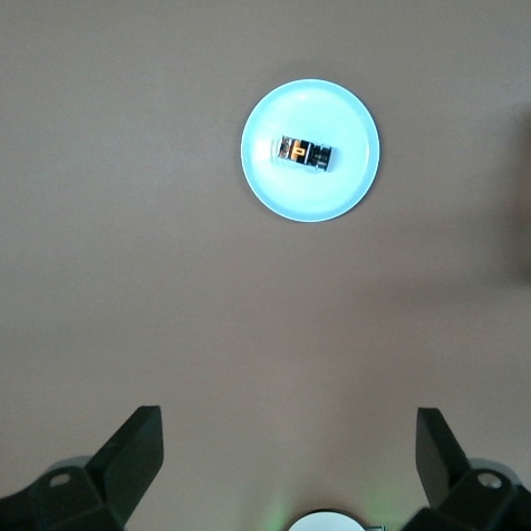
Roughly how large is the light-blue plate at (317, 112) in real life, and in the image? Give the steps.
Actual size ≈ 18.5 cm
Edges: (310, 79), (310, 221)
Apparent size = 221 - 79 = 142 px
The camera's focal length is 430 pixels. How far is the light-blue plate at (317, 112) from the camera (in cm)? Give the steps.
Distance from the camera = focal length · actual size / apparent size = 430 · 18.5 / 142 = 56.0 cm
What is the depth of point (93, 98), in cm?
59.0
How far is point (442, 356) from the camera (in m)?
0.647
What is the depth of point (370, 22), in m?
0.558
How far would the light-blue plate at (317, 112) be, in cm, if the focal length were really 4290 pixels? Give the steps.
Distance from the camera = focal length · actual size / apparent size = 4290 · 18.5 / 142 = 558.9 cm
